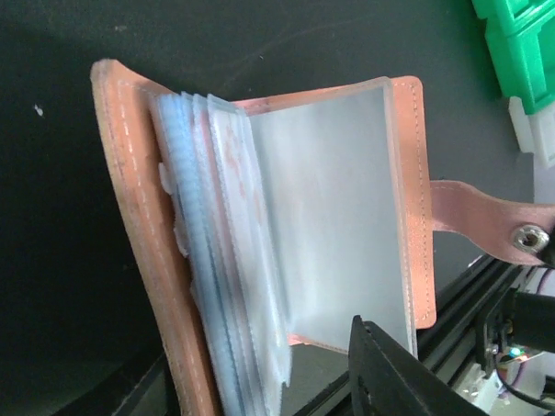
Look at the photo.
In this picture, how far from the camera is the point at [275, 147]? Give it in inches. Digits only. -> 4.3
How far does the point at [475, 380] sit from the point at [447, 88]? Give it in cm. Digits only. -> 28.0
